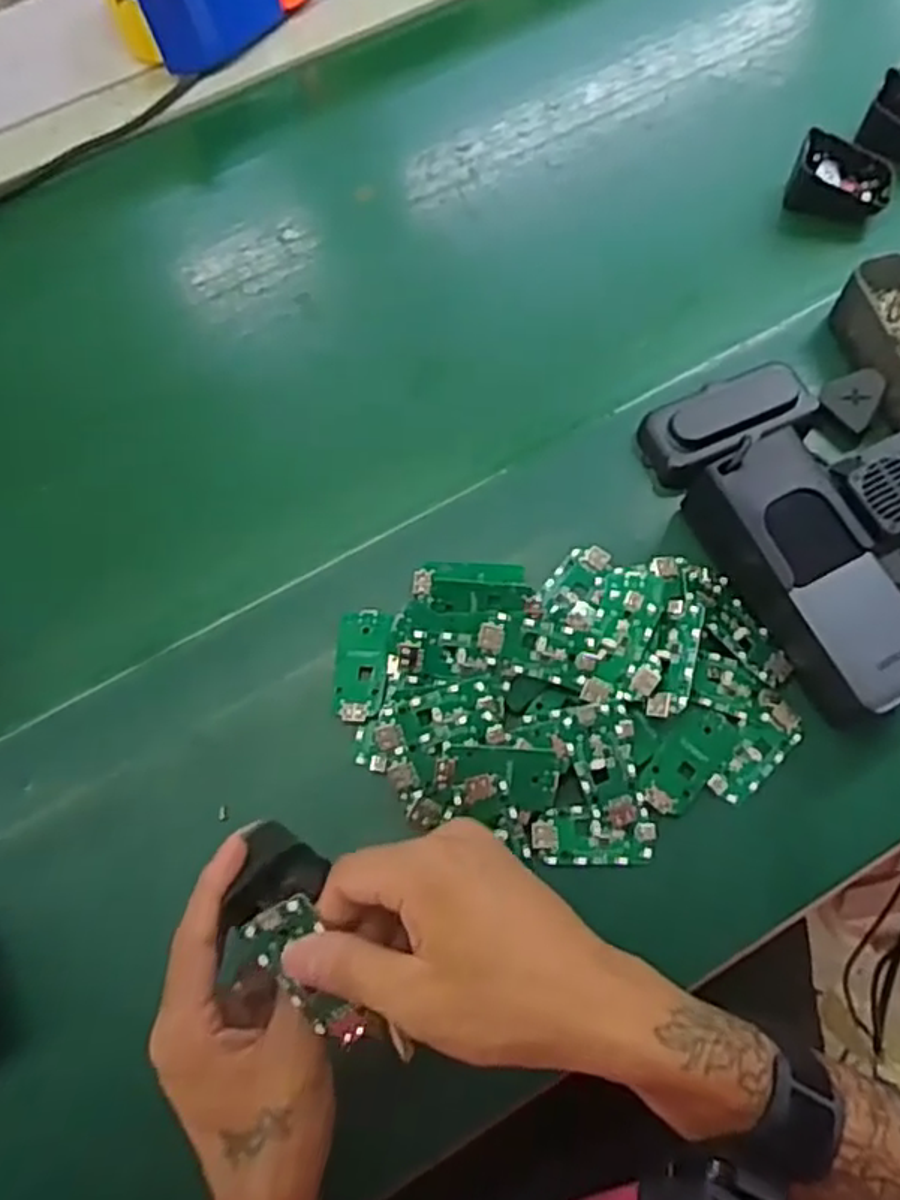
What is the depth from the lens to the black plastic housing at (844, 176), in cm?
59.4
